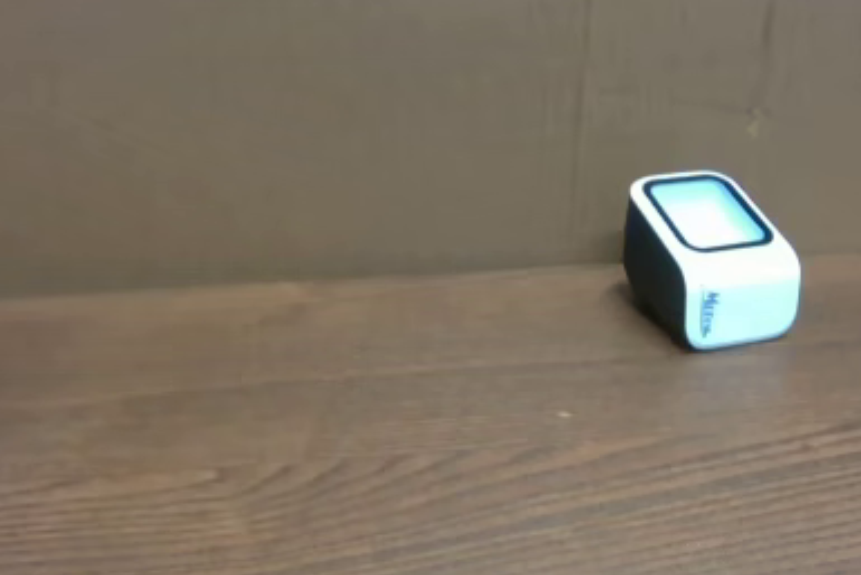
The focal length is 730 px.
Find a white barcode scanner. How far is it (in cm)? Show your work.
Position in the image: (712, 262)
Edges: (625, 268), (792, 252)
Size in the image = √((792 − 625)² + (268 − 252)²) = 168 px
Physical size ≈ 11.7 cm
Distance from the camera = focal length × physical size / size in the image = 730 × 11.7 / 168 = 50.8 cm
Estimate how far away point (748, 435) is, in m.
0.414
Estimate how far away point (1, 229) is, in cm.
60.2
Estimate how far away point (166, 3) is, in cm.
52.7
